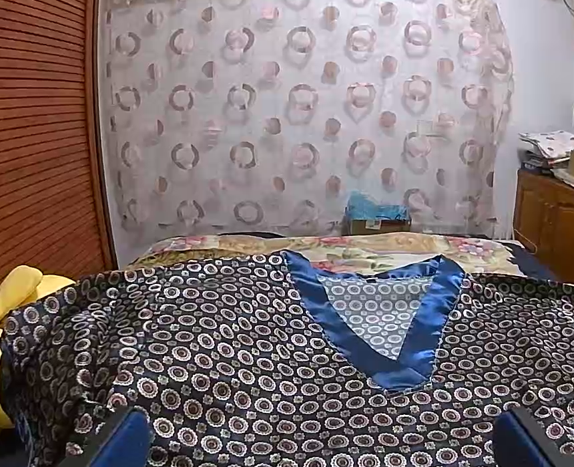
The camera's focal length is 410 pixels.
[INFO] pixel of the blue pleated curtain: no blue pleated curtain in view
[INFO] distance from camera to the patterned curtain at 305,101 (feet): 7
